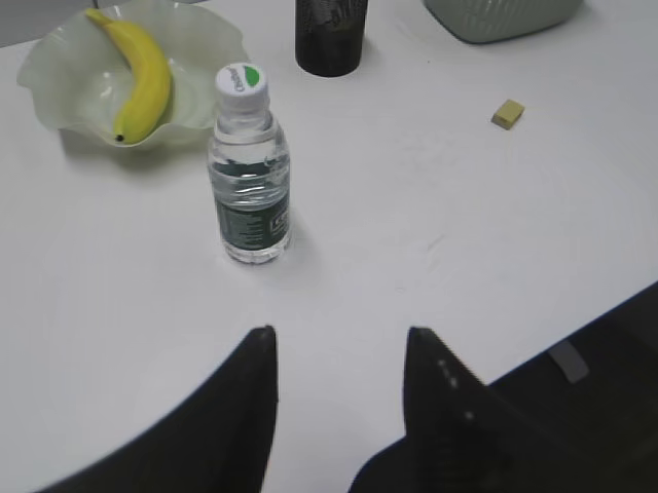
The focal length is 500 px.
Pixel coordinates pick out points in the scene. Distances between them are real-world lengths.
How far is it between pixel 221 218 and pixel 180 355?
0.107 meters

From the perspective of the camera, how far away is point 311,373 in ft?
1.232

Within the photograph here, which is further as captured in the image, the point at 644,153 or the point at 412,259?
the point at 644,153

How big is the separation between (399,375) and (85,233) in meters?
0.286

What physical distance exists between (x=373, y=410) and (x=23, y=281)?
0.956 ft

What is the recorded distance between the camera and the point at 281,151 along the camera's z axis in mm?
342

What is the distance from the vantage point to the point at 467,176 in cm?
49.8

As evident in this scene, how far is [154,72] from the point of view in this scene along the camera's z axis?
0.509 meters

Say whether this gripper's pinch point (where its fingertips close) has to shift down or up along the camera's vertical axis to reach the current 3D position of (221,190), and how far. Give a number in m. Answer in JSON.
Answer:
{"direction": "up", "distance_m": 0.061}

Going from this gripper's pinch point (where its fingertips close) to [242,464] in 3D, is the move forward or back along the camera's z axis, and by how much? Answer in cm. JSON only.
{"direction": "back", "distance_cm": 3.7}

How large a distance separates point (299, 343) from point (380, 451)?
9.5 cm

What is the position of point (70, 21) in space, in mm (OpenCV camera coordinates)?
(-265, -212, 523)

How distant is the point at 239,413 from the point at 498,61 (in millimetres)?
614

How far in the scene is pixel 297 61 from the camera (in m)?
0.590

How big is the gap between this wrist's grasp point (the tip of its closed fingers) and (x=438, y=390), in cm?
3.5

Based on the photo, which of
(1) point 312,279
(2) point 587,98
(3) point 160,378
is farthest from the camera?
(2) point 587,98

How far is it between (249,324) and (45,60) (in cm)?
33.7

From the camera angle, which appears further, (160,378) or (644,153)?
(644,153)

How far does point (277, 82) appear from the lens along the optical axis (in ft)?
1.856

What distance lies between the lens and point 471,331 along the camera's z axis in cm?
40.3

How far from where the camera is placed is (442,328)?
402mm

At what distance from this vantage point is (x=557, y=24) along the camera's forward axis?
65.8cm

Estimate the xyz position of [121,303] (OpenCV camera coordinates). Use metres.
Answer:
(-0.163, 0.060, 0.399)

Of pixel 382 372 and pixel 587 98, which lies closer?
pixel 382 372

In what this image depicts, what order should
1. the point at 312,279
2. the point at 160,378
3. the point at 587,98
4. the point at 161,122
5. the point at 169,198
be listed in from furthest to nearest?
the point at 587,98 > the point at 161,122 > the point at 169,198 > the point at 312,279 > the point at 160,378

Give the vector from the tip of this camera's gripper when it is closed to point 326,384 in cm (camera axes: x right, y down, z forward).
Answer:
(-0.5, 8.0, 25.2)

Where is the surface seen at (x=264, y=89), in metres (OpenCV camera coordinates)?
(-0.039, -0.083, 0.305)
